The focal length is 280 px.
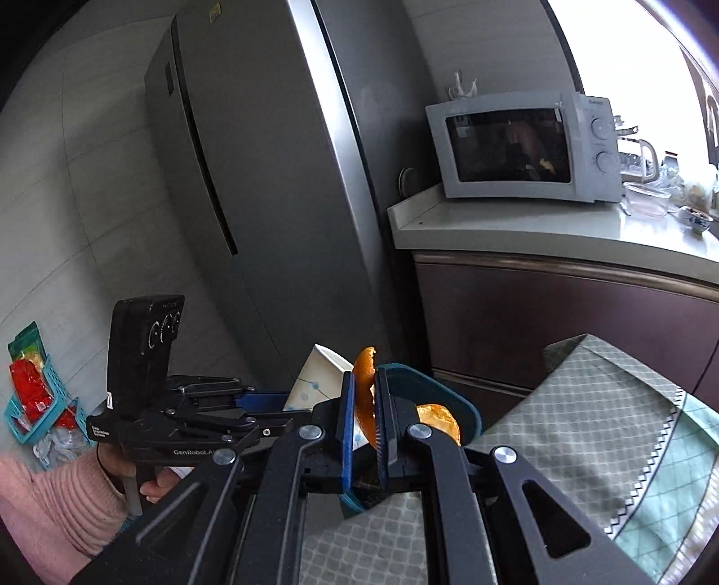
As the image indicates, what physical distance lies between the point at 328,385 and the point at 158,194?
3.789ft

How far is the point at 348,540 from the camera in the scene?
0.160m

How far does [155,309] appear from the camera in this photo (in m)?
0.150

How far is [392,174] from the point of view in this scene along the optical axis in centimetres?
53.3

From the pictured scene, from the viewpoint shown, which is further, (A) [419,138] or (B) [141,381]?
(A) [419,138]

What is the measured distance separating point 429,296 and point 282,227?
1.161 feet

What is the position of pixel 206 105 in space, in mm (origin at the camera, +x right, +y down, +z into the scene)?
(-402, -535, 482)

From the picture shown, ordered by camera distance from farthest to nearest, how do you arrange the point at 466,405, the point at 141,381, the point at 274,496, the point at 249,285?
1. the point at 249,285
2. the point at 466,405
3. the point at 141,381
4. the point at 274,496

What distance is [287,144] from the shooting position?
43.6cm

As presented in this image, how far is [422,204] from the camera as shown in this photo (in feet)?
1.912

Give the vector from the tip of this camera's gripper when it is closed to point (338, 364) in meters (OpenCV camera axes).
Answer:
(-0.017, 0.000, 0.060)

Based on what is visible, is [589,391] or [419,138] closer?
[589,391]

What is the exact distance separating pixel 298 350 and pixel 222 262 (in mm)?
408

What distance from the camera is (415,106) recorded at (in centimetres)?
59.9

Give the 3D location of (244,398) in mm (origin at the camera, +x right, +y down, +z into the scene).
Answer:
(-97, 72, 206)

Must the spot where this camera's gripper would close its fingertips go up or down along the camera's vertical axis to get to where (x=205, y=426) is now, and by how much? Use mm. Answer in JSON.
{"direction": "down", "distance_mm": 35}

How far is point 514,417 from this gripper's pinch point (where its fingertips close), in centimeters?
17.5

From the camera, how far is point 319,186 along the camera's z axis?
1.498ft

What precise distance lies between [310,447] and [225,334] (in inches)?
53.56

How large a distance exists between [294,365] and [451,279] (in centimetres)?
65.6

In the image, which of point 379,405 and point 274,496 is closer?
point 274,496

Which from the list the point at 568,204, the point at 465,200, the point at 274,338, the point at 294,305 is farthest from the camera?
the point at 274,338

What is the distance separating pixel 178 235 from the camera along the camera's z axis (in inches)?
37.62

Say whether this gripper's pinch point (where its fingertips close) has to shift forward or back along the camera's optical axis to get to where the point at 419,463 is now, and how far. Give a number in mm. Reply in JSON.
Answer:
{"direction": "back", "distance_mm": 60}

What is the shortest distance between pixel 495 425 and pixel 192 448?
0.789 ft

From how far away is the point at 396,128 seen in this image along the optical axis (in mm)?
530

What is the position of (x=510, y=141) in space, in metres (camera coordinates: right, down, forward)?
(0.320, -0.365, 0.444)
